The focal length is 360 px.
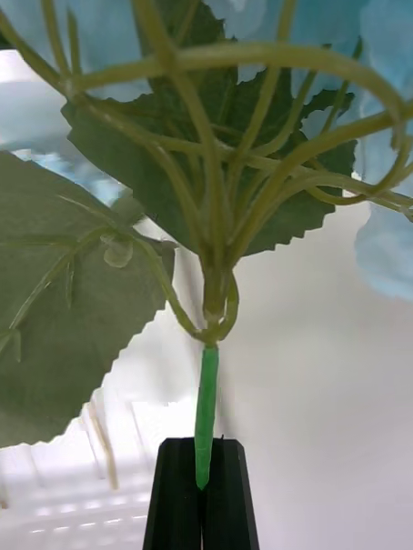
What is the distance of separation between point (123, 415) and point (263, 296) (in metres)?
0.163

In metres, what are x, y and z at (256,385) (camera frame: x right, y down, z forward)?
(0.044, 0.096, 0.312)

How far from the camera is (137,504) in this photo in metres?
0.327

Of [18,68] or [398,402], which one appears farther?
[398,402]

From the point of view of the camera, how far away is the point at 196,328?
28.9 cm

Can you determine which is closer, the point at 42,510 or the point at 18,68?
the point at 18,68

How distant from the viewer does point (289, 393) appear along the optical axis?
311 mm

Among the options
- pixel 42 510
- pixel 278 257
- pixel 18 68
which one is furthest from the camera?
pixel 42 510

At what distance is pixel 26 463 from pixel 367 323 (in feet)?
1.099

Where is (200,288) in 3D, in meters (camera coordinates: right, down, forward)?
(-0.005, 0.011, 0.301)

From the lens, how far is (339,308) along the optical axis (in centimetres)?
29.4

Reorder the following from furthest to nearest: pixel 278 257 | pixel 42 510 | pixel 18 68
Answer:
pixel 42 510 → pixel 278 257 → pixel 18 68

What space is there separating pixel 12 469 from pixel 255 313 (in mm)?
275

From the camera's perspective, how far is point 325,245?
286 millimetres

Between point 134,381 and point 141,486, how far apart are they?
0.104m

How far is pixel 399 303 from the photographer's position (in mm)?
290

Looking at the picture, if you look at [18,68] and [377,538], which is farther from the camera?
[377,538]

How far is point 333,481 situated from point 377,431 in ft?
0.204

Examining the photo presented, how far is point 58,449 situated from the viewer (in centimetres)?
32.8

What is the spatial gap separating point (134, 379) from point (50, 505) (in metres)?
0.160

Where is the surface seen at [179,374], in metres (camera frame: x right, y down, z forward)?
(-0.023, 0.085, 0.306)

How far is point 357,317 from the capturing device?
0.966 feet

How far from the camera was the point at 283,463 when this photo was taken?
324 mm
